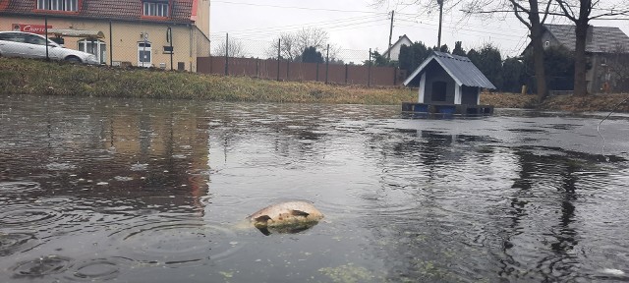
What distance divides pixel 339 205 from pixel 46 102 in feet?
44.5

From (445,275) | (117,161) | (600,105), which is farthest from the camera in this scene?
(600,105)

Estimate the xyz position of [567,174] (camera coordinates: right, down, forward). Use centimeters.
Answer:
(264, 34, 496)

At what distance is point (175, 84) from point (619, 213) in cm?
1981

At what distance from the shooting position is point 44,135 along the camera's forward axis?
684 centimetres

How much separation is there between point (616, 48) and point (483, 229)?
146 feet

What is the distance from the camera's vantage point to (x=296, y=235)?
8.83 ft

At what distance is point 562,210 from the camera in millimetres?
3398

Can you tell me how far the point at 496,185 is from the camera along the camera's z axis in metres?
4.29

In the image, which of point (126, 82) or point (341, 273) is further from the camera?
point (126, 82)

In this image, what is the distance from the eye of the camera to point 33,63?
19.8m

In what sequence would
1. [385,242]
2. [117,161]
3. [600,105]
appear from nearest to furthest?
[385,242]
[117,161]
[600,105]

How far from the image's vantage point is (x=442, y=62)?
18.5m

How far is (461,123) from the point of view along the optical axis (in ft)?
42.9

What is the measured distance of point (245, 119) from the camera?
1156cm

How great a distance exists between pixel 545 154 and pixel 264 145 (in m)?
3.90

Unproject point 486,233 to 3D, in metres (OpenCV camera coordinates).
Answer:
(1.01, 0.54, 2.80)

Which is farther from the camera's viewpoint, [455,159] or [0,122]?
[0,122]

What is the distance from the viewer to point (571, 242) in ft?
8.76

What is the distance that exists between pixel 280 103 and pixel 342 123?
10.9m

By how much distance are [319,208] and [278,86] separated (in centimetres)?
2176

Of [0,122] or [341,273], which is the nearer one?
[341,273]

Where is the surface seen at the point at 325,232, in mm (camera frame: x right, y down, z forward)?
(66, 528, 2758)
